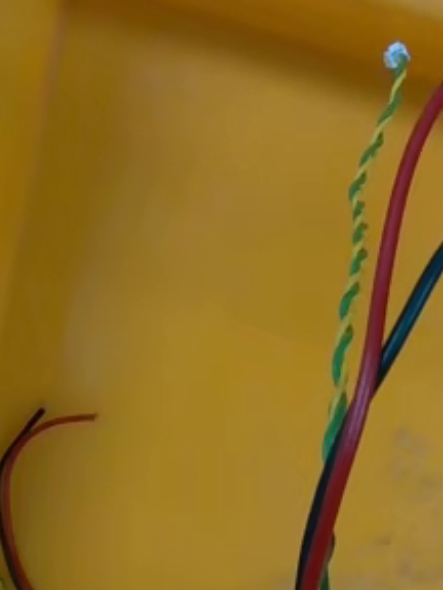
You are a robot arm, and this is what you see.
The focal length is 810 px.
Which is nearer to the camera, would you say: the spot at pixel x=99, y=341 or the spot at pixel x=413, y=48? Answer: The spot at pixel x=413, y=48.
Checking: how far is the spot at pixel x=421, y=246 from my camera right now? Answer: 22.8 cm.
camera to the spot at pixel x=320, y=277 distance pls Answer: 23.4 cm.
